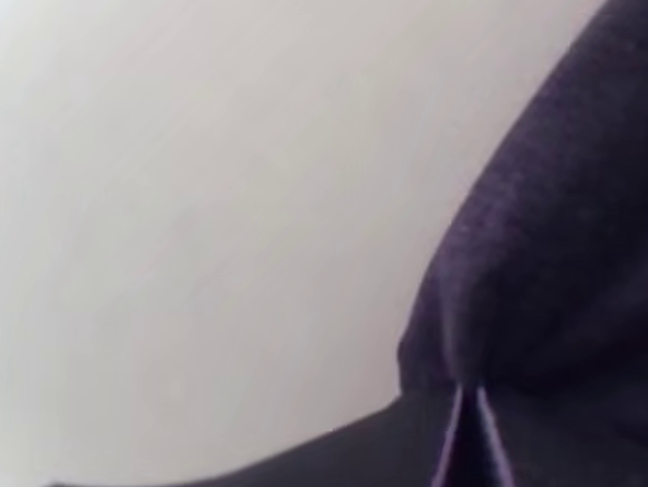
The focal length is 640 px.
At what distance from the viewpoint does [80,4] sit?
0.232 metres

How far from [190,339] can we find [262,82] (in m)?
0.080

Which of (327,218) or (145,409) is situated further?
(145,409)

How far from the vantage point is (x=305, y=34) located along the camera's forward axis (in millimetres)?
173

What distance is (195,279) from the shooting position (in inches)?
7.62

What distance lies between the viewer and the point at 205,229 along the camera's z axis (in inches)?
7.54

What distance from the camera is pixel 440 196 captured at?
0.152m

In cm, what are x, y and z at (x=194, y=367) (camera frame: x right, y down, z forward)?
(-4.1, 3.8, 19.5)

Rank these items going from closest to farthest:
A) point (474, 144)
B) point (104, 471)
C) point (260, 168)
point (474, 144) < point (260, 168) < point (104, 471)

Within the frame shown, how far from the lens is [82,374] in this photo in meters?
0.226

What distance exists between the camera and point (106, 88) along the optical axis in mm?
219

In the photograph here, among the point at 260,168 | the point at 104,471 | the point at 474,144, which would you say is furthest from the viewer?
the point at 104,471

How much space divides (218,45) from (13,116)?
4.83 inches

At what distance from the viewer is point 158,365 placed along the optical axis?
0.203 metres

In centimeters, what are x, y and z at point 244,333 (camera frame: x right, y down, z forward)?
(-2.4, 2.6, 18.4)

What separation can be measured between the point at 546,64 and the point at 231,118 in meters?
0.093

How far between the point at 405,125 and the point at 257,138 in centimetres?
4.6

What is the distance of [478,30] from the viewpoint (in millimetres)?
147

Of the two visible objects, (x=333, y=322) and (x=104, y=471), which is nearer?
(x=333, y=322)

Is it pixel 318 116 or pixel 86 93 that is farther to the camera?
pixel 86 93

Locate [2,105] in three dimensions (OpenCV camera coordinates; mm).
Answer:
(-149, -60, 261)

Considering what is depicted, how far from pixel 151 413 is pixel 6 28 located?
0.189 metres

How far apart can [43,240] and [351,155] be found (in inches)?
5.61
